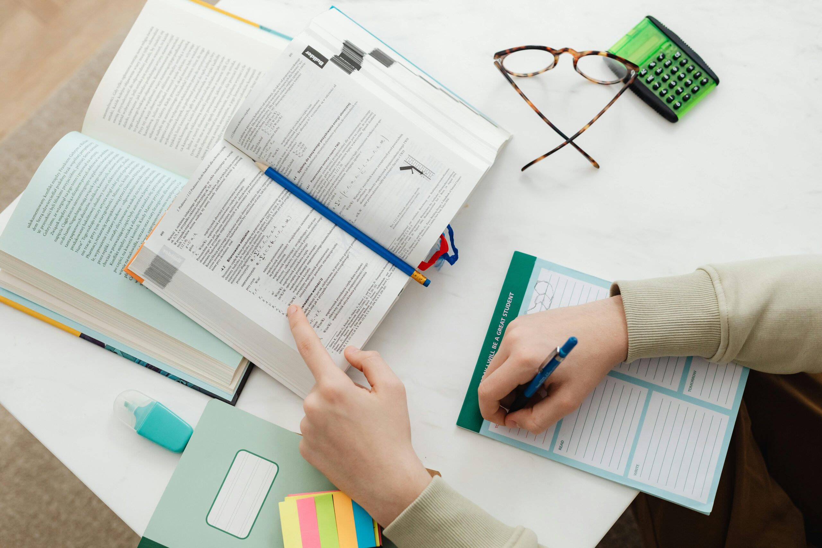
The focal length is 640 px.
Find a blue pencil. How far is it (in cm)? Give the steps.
Pixel: (342, 222)
Edges: (255, 162), (427, 283)
Span in the image = √((427 - 255)² + (283 - 162)²) = 210 px
Physical span ≈ 17.4 cm
Depth = focal length · physical span / span in the image = 640 · 17.4 / 210 = 53.0 cm
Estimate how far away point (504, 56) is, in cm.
57.1
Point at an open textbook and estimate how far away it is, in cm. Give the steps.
Pixel: (337, 163)
Edges: (205, 327), (426, 77)
Span in the image = √((426 - 205)² + (327 - 77)²) = 334 px
Physical span ≈ 27.5 cm
Depth = focal length · physical span / span in the image = 640 · 27.5 / 334 = 52.7 cm
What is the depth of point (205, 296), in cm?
53.8
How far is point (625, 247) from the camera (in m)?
0.561
